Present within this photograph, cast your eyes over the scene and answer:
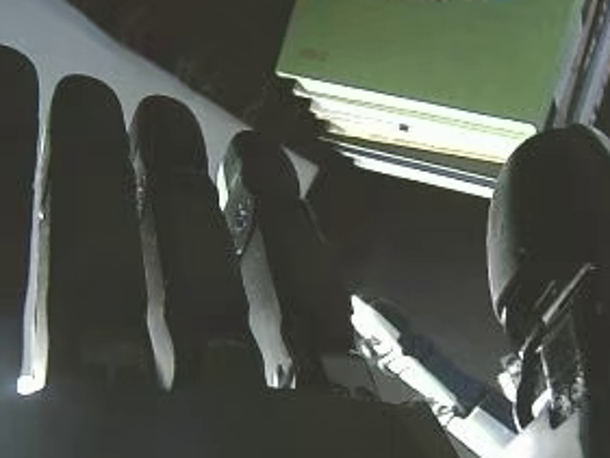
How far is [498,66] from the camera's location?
35.6cm

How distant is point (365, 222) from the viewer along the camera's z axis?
32.02 inches

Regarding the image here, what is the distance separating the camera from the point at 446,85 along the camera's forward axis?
1.189ft

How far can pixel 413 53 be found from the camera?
1.210ft

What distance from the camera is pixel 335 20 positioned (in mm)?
381
